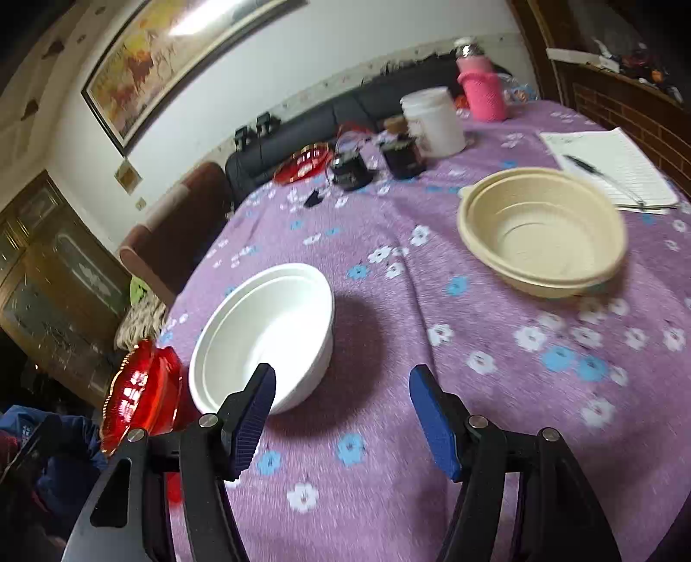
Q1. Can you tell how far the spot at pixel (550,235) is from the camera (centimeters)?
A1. 18.6 centimeters

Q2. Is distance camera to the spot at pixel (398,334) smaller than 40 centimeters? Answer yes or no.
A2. yes

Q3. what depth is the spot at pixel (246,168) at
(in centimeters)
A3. 145.3 centimeters

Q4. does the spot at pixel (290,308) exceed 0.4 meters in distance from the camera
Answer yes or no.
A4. no

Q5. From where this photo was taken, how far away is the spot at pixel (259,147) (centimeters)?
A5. 137.8 centimeters

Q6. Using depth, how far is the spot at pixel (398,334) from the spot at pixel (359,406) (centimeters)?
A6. 6.4 centimeters

